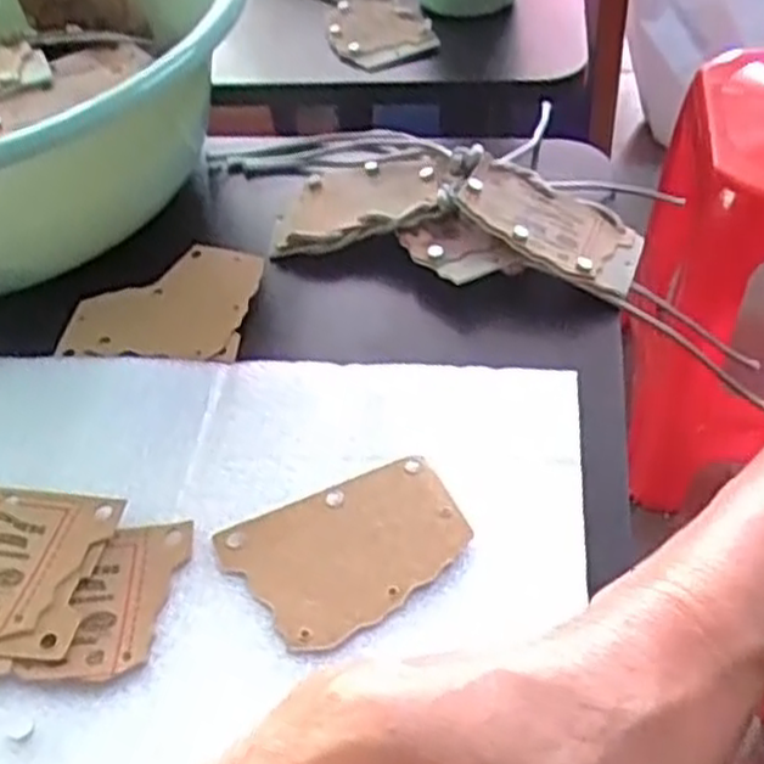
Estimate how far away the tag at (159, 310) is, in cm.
41.0
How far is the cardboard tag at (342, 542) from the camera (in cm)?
30.3
